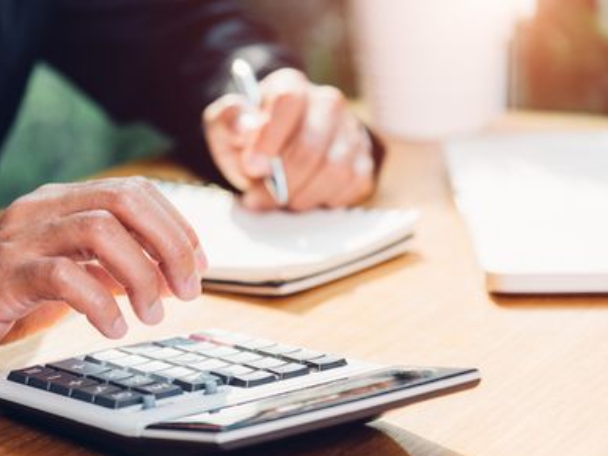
Question: Camera distance of the white calculator in centimetres?
Answer: 73.4

Question: Need depth of the open notebook seen at <288, 242> from the camera. Answer in centimetres.
Answer: 95.7

Question: What distance separates the silver pen seen at <256, 102> from the open notebook seen at <288, 242> in centimetres?
Answer: 15.7

Question: For this image, determine the depth of the silver pen seen at <256, 102>. Answer in centimetres.
Answer: 108.6

